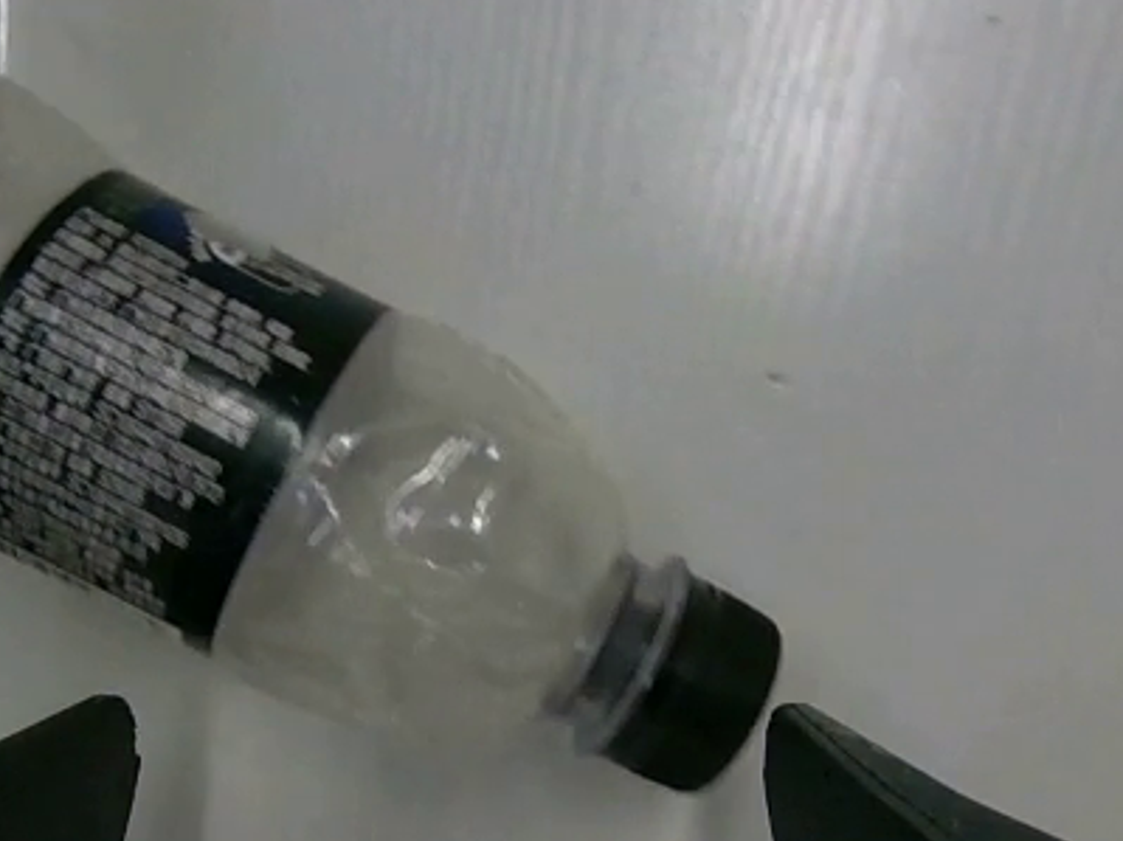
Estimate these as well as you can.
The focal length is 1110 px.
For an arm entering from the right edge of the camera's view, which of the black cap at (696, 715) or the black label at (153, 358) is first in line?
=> The black cap.
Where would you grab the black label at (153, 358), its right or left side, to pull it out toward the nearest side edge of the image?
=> Left.
